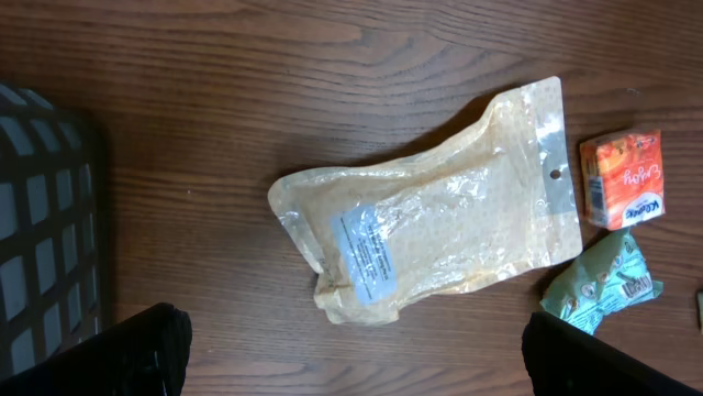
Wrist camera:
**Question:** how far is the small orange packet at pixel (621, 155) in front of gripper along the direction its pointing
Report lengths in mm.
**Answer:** 196

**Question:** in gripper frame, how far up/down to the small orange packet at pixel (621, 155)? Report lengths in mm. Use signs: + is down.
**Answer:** 20

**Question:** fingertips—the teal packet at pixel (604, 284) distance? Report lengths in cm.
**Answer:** 29.4

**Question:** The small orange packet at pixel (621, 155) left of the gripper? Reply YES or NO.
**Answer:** NO

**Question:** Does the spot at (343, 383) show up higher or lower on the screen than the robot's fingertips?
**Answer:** lower

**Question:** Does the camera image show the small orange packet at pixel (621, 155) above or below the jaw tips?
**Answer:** above

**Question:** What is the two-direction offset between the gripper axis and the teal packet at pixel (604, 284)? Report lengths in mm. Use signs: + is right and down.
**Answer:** 211, 122

